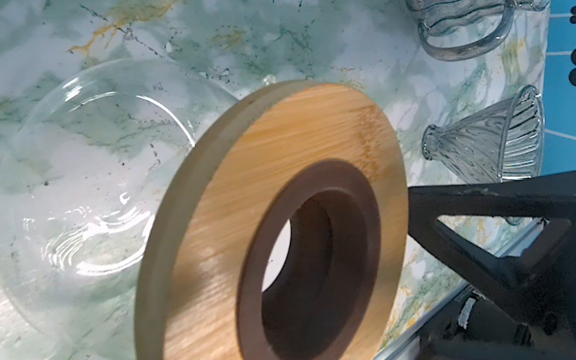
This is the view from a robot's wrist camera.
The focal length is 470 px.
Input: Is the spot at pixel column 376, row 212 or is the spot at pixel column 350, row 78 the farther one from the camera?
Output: The spot at pixel column 350, row 78.
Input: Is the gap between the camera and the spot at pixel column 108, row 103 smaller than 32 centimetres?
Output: Yep.
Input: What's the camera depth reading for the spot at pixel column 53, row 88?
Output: 18.6 centimetres.
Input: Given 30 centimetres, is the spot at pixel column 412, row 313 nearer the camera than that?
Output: Nope.
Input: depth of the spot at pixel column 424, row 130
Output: 43.0 centimetres.
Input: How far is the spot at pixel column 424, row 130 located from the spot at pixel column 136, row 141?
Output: 29.1 centimetres.
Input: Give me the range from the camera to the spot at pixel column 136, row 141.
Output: 21.9 centimetres.
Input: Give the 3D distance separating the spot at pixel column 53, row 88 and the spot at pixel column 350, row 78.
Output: 20.7 centimetres.
